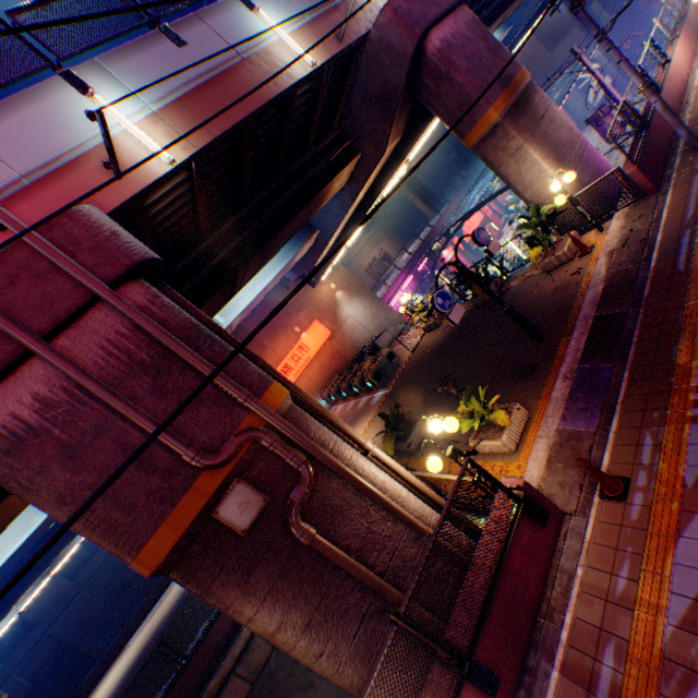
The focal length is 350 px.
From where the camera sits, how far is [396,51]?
1041 cm

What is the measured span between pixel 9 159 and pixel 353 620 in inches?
377

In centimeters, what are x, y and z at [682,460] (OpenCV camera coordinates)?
(472, 158, 495)

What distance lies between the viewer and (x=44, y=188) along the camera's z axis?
6.09 meters

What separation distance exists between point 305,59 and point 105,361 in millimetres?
9082

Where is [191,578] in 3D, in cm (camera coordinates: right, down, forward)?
(-223, 325, 495)

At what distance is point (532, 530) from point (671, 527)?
1693 mm

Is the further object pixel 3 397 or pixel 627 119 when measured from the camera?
pixel 627 119

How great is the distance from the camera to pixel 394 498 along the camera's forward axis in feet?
20.8

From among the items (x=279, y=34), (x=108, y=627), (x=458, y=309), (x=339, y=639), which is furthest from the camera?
(x=108, y=627)

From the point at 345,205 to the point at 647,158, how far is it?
10.7 meters

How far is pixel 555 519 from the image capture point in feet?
18.7

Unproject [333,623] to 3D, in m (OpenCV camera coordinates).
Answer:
(-0.25, 4.27, 5.44)

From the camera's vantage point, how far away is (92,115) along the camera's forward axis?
17.9ft

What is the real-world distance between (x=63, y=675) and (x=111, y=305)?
53517 mm

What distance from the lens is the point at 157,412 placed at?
17.1 feet

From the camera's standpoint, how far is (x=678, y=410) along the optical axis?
215 inches

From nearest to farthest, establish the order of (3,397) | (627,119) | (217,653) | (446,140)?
1. (3,397)
2. (627,119)
3. (217,653)
4. (446,140)

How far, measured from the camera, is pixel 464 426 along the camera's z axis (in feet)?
26.1

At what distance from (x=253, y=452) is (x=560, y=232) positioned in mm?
12014

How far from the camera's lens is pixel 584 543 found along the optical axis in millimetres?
5285

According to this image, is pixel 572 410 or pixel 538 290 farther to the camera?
pixel 538 290

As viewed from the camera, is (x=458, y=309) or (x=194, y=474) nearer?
(x=194, y=474)
